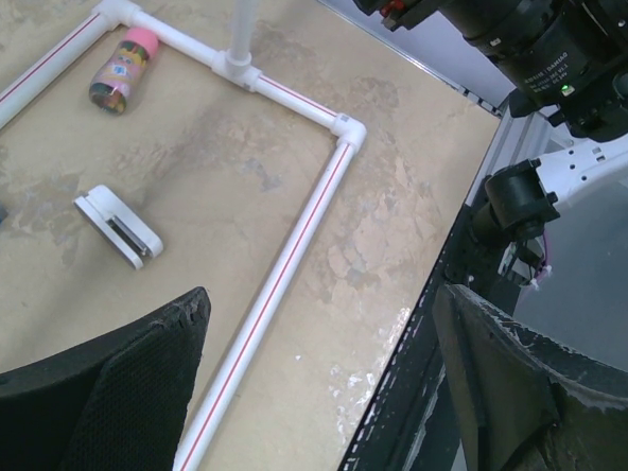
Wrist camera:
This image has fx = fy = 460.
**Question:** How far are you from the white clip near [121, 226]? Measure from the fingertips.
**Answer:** around 0.433 m

